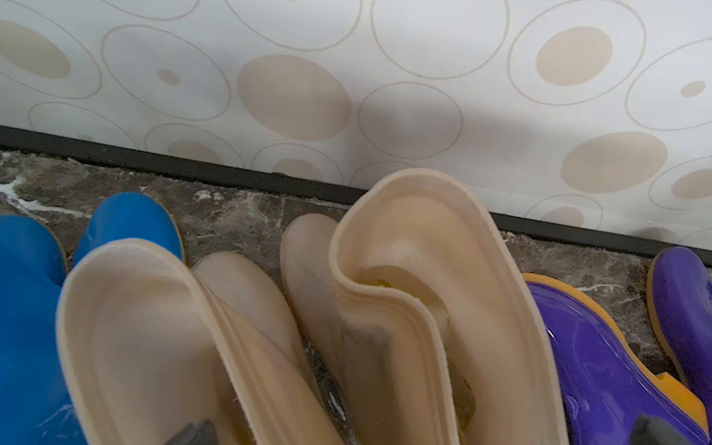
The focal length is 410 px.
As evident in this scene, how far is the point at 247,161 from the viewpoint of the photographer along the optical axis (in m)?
0.49

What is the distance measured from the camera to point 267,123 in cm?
43.6

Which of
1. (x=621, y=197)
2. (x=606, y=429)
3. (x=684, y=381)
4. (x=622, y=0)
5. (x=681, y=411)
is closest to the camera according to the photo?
(x=622, y=0)

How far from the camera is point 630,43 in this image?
28.0 centimetres

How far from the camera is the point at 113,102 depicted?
44.2 centimetres

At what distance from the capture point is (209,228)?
17.58 inches

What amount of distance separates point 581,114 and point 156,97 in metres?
0.41

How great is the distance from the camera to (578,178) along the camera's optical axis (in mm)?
431

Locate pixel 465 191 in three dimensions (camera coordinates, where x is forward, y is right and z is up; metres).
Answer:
(0.165, 0.046, 0.012)

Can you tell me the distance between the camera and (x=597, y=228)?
1.658 feet

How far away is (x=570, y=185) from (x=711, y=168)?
0.14 m

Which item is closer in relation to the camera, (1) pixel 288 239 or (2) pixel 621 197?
(1) pixel 288 239

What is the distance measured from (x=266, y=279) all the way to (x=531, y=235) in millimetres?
313

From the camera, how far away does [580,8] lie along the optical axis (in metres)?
0.27

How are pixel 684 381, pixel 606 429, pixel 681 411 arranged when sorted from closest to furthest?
1. pixel 606 429
2. pixel 681 411
3. pixel 684 381

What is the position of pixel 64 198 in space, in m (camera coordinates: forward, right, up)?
(0.449, -0.275, 0.023)

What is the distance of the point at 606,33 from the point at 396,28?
0.522 feet

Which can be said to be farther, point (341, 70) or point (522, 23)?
point (341, 70)

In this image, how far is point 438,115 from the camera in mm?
385

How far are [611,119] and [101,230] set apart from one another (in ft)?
1.52

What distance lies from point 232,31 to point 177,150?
0.19m

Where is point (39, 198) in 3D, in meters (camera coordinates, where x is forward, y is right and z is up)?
(0.447, -0.295, 0.023)

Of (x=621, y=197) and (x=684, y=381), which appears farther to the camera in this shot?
(x=621, y=197)
